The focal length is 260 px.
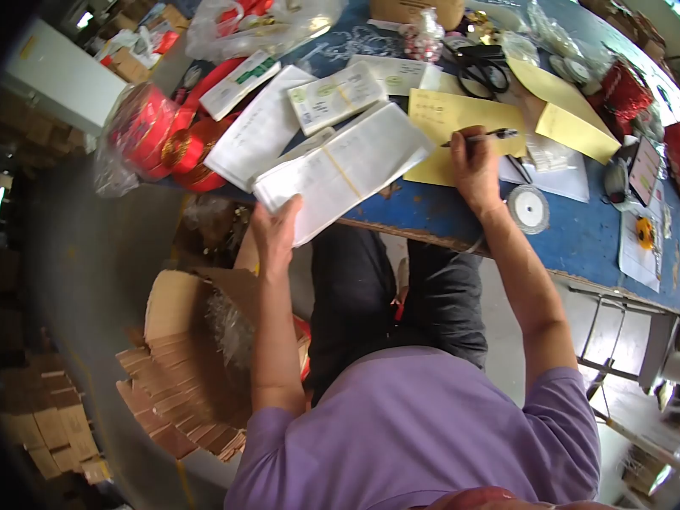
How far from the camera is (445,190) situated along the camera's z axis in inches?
14.52

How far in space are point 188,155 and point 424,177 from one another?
40.1cm

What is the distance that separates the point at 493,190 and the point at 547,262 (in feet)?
0.555

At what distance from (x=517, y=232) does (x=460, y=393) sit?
0.237m

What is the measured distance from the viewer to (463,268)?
0.470 metres

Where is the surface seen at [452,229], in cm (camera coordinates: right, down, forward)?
(17.0, -3.9, 37.0)

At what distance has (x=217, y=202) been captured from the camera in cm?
93.1

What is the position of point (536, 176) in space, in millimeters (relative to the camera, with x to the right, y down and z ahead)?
(327, -134, 333)

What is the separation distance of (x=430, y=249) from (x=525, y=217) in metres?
0.203

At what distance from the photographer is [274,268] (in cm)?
34.4

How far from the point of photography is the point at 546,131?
0.282 m

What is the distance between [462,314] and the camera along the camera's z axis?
0.460 meters

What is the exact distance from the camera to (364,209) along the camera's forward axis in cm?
39.7

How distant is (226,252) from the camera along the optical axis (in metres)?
1.004

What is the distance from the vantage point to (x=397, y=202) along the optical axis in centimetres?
38.9

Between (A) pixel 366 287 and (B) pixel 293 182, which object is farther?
(A) pixel 366 287

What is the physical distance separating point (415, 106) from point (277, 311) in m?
0.389

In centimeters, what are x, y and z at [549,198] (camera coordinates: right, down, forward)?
(35.4, -9.7, 33.3)

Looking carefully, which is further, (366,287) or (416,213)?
(366,287)

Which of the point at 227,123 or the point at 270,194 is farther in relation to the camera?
the point at 227,123

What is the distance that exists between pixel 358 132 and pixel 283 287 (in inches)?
10.32
